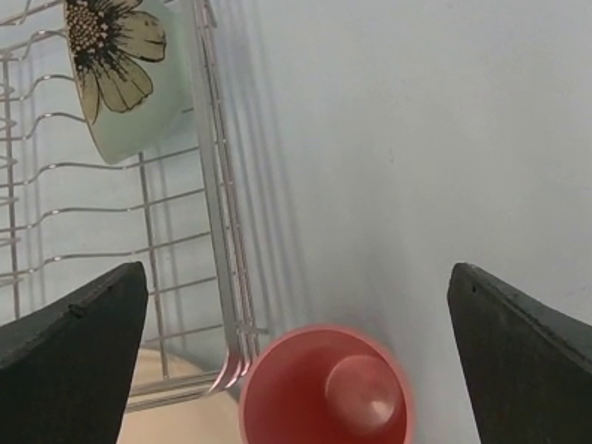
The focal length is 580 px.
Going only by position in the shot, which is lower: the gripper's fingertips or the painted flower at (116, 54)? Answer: the gripper's fingertips
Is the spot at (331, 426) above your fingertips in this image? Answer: no
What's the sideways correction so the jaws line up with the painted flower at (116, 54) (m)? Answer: 0.093 metres left
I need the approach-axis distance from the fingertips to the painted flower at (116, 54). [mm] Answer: about 172 millimetres
